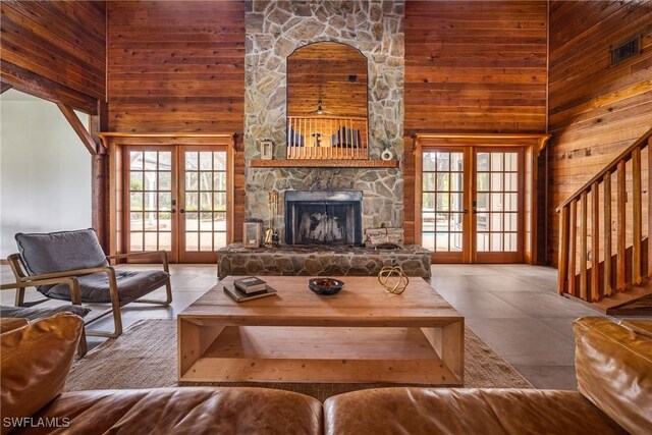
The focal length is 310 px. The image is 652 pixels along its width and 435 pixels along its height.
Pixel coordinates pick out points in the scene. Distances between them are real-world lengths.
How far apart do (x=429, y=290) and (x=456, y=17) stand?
5.21 meters

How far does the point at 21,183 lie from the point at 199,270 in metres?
3.50

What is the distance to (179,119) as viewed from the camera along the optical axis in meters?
5.36

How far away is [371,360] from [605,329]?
120 centimetres

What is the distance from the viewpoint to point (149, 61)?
17.5 ft

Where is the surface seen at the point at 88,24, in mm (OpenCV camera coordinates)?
(-3738, -3026, 4949)

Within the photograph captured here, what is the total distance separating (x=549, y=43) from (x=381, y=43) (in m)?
2.93

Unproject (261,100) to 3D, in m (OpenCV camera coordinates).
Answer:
(-1.02, -1.85, 4.98)

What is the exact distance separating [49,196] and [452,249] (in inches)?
277

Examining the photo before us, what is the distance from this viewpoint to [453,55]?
5.35 m

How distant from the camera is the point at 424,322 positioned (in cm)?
175

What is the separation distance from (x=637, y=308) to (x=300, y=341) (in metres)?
3.26

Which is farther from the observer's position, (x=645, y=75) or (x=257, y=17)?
(x=257, y=17)

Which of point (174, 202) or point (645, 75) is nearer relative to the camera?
point (645, 75)

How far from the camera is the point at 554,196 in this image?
528 centimetres

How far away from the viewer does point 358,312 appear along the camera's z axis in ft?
5.99

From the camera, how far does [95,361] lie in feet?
6.92

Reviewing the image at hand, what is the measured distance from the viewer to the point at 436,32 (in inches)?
211

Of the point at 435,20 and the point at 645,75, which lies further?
the point at 435,20

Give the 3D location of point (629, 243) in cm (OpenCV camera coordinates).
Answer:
(370, 32, 385)

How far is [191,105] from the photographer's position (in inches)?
211
